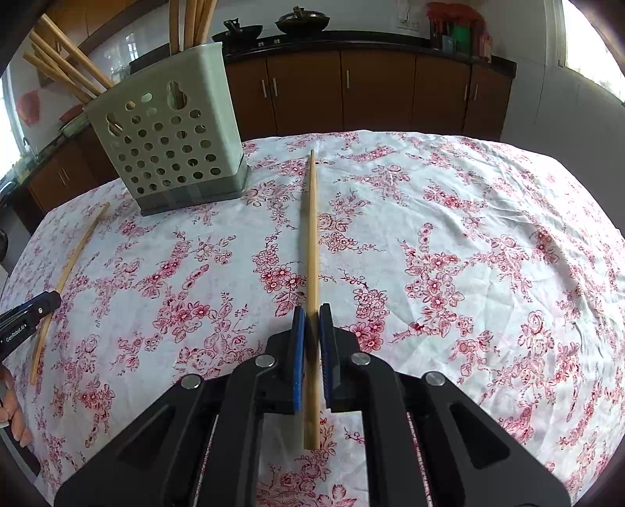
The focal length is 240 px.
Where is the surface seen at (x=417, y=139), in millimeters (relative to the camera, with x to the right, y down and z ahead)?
(144, -156, 280)

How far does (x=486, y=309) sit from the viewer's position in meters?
0.12

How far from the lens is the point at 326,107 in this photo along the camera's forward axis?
1.14 metres

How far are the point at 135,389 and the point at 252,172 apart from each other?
0.22 metres

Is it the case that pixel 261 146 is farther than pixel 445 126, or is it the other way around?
pixel 445 126

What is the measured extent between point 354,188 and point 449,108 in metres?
1.43

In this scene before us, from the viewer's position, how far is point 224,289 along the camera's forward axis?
0.15 meters

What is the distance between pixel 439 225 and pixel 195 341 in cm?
19.2

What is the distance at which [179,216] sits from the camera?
206mm

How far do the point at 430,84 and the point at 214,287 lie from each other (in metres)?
1.48

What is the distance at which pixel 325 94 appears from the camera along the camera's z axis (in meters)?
1.08

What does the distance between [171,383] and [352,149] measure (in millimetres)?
282

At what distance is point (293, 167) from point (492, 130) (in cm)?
172.1

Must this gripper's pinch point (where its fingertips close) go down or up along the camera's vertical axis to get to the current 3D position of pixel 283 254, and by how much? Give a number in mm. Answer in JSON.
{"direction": "up", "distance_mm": 36}

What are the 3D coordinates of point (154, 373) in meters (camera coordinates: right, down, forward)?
(-0.096, 0.073, 0.110)

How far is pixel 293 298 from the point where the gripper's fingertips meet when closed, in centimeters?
1.9

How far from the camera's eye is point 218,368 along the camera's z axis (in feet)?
0.37

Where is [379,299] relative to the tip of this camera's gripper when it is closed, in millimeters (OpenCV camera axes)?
(38, -10, 6)

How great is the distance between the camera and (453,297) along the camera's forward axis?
0.13 metres

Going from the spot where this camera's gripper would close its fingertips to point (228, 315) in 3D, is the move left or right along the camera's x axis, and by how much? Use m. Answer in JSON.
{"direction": "left", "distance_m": 0.051}

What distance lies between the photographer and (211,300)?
0.14 metres

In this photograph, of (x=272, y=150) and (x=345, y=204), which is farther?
(x=272, y=150)

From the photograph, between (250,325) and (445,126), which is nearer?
(250,325)

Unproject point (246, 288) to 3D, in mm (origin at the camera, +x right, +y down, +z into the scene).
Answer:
(-41, 22, 147)

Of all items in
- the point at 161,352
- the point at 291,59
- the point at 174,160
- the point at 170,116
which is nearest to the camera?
the point at 161,352

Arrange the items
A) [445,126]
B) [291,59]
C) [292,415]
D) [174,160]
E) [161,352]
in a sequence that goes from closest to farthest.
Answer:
[292,415], [161,352], [174,160], [291,59], [445,126]

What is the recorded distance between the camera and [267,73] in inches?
38.17
